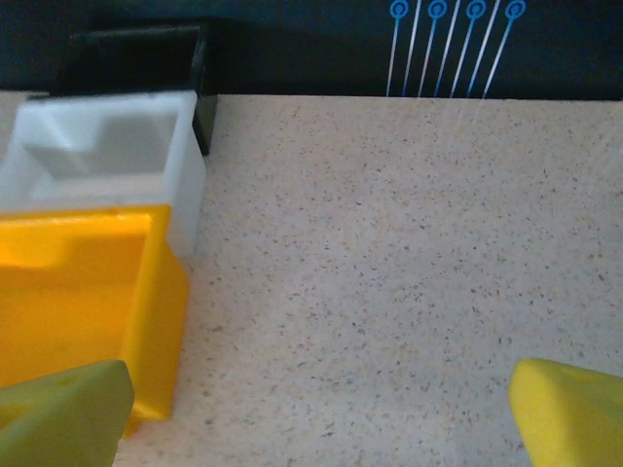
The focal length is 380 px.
Relative to the camera, the yellow bin seen at (78, 302) sits at a depth of 28 centimetres.
Between the white bin seen at (107, 156) and the spot at (205, 76), the distance is 12 centimetres.
Between the white bin seen at (107, 156) and the spot at (54, 295), the one closer to the camera is the spot at (54, 295).
Between the spot at (186, 285) and the spot at (357, 39), the lens is nearest to the spot at (186, 285).
In the real scene, the spot at (360, 304) and the yellow bin seen at (78, 302) are separated by 21 centimetres, point to point.
